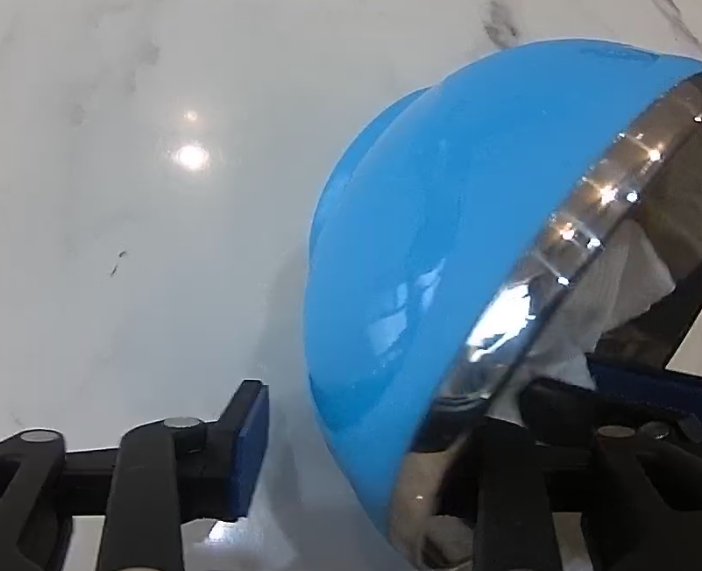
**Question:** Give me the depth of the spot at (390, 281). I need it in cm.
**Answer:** Maybe 10.3 cm.

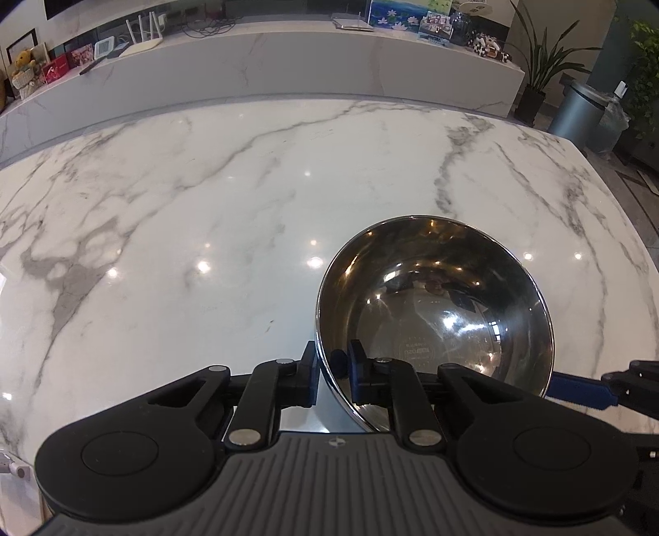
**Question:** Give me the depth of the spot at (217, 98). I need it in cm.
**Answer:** Maybe 112.7 cm.

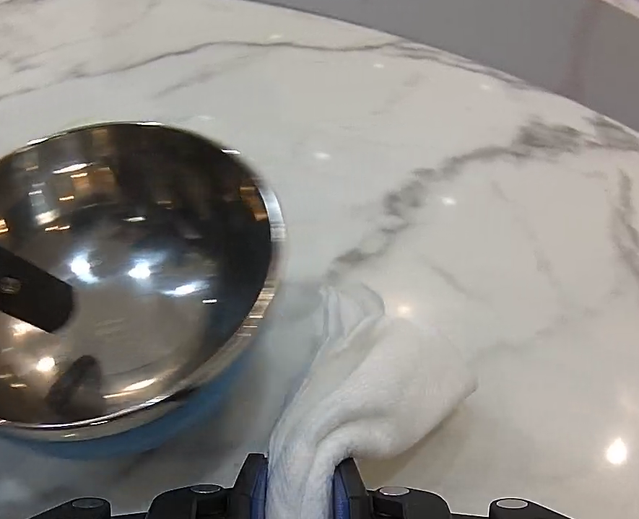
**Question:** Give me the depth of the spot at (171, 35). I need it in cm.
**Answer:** Maybe 40.4 cm.

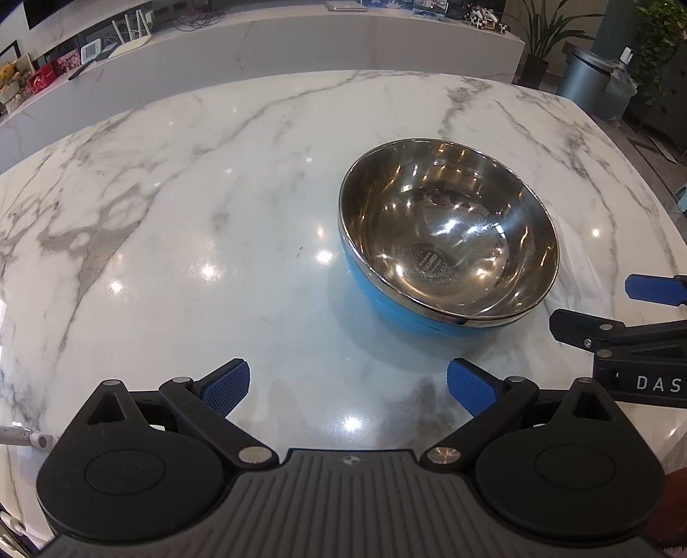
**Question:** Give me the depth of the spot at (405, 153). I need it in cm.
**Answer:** Maybe 19.1 cm.

